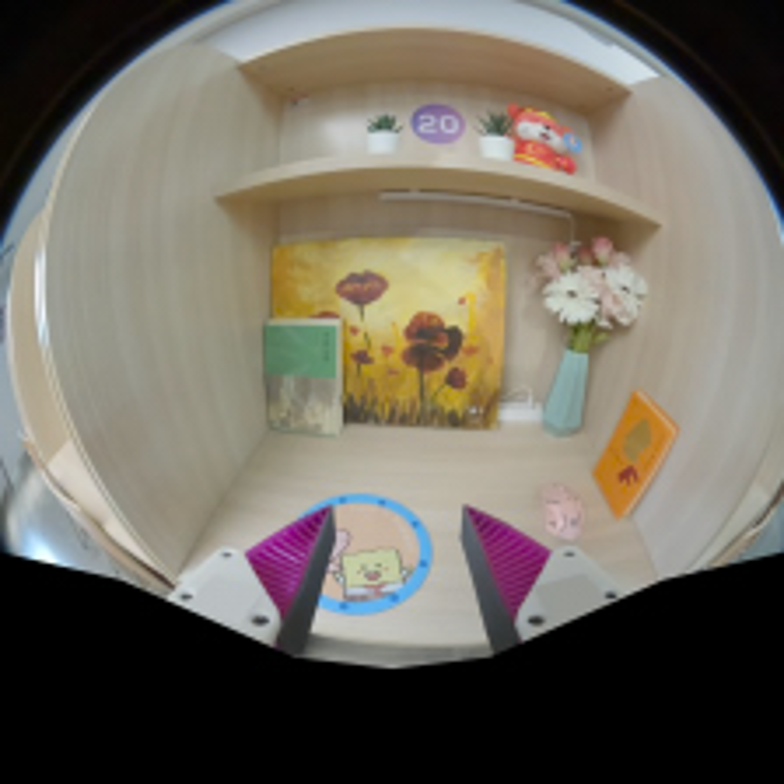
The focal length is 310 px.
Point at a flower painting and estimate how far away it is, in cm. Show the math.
Position in the image: (386, 334)
Edge pixels: (388, 239), (388, 421)
Size in the image = 421 - 239 = 182 px
Physical size ≈ 38.2 cm
Depth = focal length · physical size / size in the image = 310 · 38.2 / 182 = 65.1 cm
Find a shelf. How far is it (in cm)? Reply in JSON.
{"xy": [439, 183], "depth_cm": 43.4}
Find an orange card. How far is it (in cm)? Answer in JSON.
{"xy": [635, 449], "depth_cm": 37.8}
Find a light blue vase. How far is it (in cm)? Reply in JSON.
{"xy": [568, 386], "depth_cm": 55.0}
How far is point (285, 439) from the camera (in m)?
0.64
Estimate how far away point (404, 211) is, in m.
0.56
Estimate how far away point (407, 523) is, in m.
0.44
